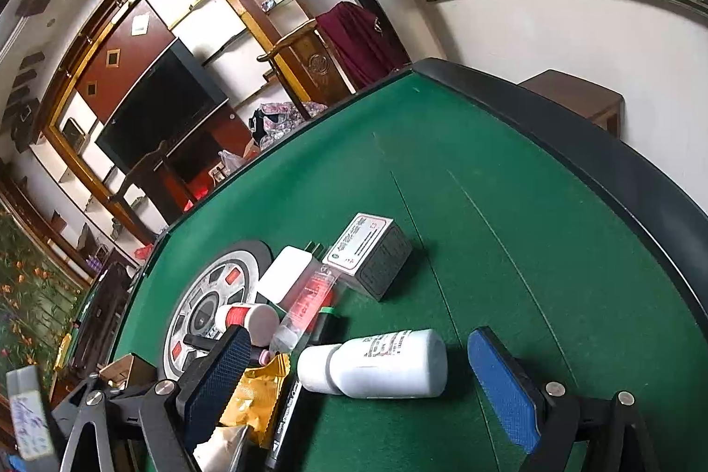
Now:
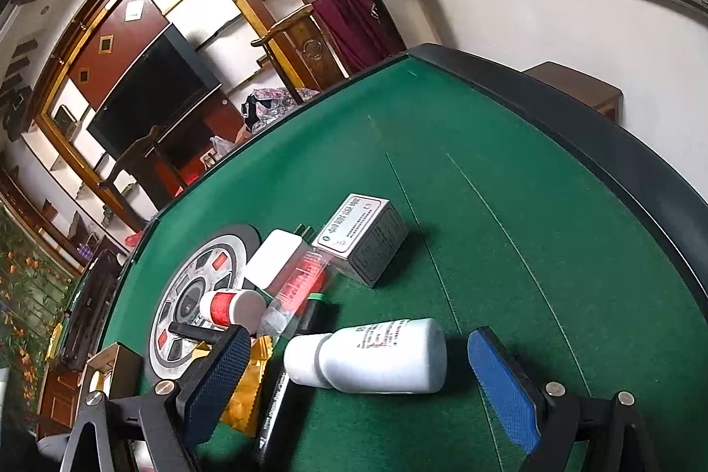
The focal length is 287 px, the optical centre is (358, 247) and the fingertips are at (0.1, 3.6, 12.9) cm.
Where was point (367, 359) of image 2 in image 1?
[374, 367]
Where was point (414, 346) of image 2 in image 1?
[416, 355]
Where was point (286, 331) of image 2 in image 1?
[297, 347]
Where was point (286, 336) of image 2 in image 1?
[298, 350]
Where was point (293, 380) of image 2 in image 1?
[306, 387]
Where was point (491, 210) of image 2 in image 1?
[490, 225]
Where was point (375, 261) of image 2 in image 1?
[381, 277]
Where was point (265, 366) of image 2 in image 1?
[282, 382]
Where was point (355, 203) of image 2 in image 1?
[362, 222]
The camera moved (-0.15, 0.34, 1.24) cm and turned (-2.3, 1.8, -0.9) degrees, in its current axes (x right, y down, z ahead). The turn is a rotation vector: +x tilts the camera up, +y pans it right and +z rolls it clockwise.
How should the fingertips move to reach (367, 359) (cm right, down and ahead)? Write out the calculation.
Match in image 1: (374, 367)
Lens distortion: small
Without the rotation = (374, 367) rotated by (2.3, -1.8, 0.9) degrees = (363, 354)
Parallax in y = 354 − 359 = -5 px, too small to triangulate
Estimated depth ≈ 11.8 cm
Right of the camera ≈ 0.4 cm
Down from the camera ≈ 4.9 cm
Offset = (right, down, depth) − fingertips = (0.4, 4.9, 11.8) − (0.1, 3.6, 12.9) = (0.3, 1.3, -1.1) cm
Would closing now pinch that exact spot? yes
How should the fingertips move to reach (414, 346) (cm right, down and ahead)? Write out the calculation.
Match in image 1: (416, 355)
Lens distortion: too large to triangulate
Estimated depth ≈ 10.9 cm
Right of the camera ≈ 2.2 cm
Down from the camera ≈ 4.0 cm
Offset = (right, down, depth) − fingertips = (2.2, 4.0, 10.9) − (0.1, 3.6, 12.9) = (2.1, 0.4, -2.0) cm
Would closing now pinch that exact spot? maybe
